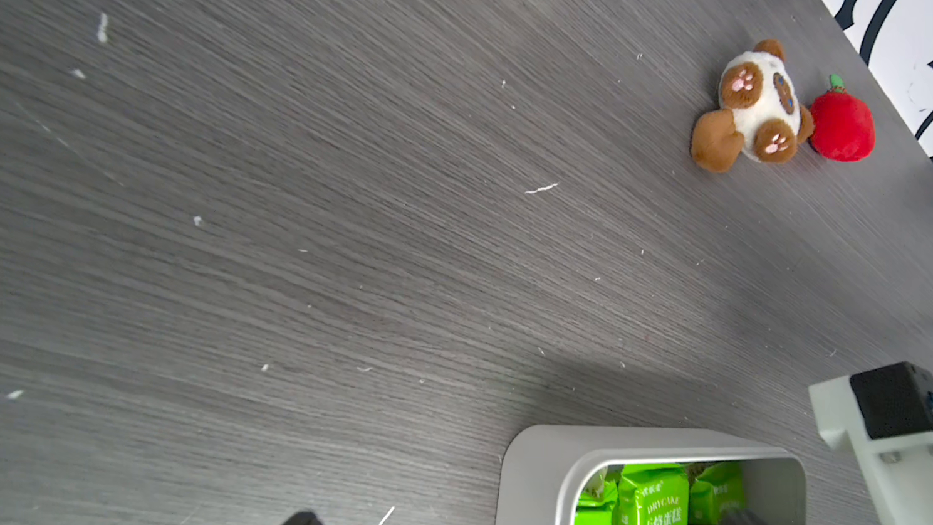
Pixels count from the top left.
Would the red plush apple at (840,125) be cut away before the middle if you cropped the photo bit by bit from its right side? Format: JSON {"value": "yes"}
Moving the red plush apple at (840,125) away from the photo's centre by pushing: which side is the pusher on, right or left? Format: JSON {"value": "left"}
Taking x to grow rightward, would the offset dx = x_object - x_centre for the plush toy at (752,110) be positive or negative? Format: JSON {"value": "positive"}
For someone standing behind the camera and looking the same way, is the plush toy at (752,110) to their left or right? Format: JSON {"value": "right"}
